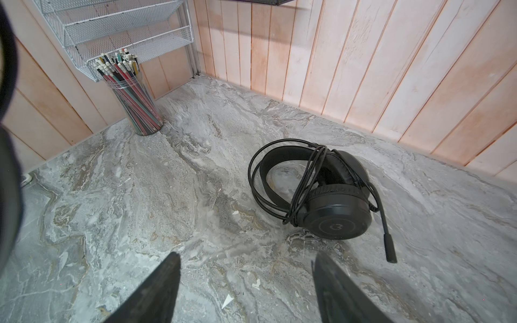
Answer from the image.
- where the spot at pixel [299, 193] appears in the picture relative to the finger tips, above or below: above
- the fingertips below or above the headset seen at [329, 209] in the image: below
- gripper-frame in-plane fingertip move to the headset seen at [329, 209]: right 122 mm, then down 90 mm
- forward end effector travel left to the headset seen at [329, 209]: 137 mm
